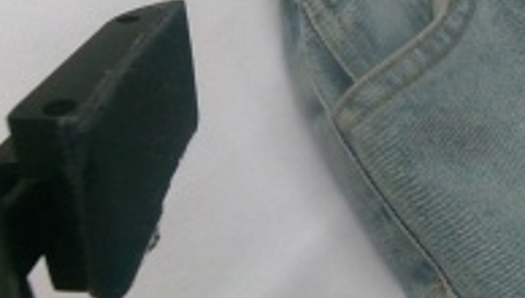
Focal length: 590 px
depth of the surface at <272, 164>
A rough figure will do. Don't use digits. Eight inches.
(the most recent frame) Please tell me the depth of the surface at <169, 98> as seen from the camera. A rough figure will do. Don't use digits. Four inches.
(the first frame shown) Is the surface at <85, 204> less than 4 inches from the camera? Yes.
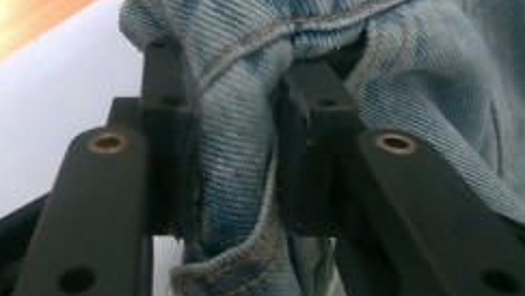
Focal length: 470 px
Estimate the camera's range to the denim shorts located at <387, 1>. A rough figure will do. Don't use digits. Four inches.
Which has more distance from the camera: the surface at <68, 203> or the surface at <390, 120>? The surface at <390, 120>.
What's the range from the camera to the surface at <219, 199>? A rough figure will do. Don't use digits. Four inches.
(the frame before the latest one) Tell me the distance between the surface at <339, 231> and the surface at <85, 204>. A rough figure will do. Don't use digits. Five inches.
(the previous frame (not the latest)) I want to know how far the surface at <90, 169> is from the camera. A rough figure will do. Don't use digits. Three inches.
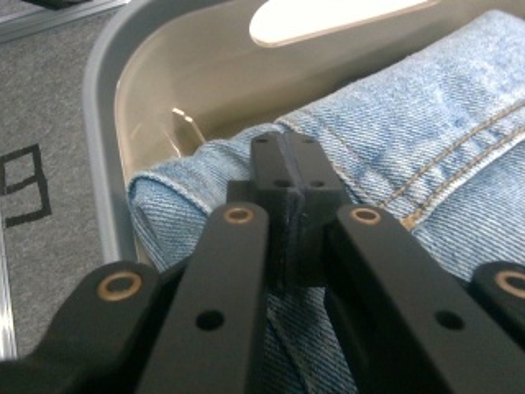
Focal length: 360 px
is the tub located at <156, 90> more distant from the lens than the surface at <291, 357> Yes.
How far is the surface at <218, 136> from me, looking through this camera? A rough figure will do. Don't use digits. Seven inches.
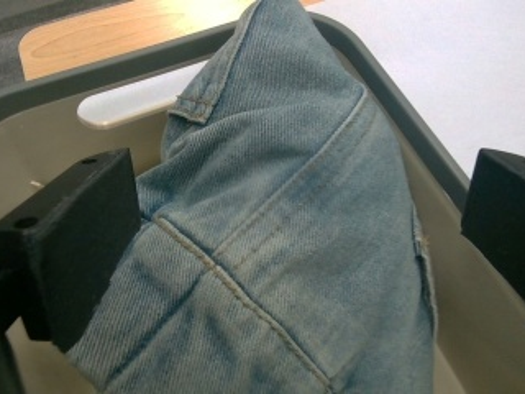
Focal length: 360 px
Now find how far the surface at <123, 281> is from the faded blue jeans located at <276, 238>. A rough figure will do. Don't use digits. Two inches.
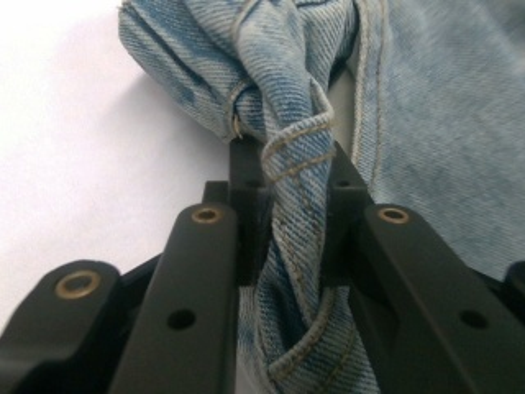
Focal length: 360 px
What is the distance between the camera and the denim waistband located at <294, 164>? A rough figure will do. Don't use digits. Three inches.
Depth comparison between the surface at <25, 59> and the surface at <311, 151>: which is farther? The surface at <25, 59>.
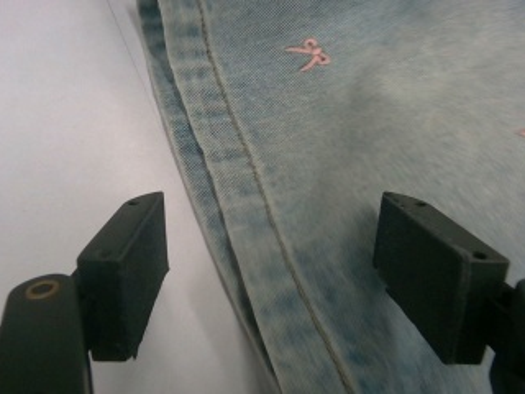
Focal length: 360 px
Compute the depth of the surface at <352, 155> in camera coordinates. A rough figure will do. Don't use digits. Five inches.
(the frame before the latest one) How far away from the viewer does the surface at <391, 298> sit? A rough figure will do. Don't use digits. Three inches.
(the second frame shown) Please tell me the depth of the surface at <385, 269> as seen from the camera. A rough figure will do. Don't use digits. Three inches.
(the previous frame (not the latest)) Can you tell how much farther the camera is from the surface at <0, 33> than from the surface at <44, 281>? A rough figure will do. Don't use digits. Two inches.
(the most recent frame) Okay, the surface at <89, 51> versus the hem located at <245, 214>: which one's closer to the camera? The hem located at <245, 214>.
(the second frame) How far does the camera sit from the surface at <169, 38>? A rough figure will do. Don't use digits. Four inches.
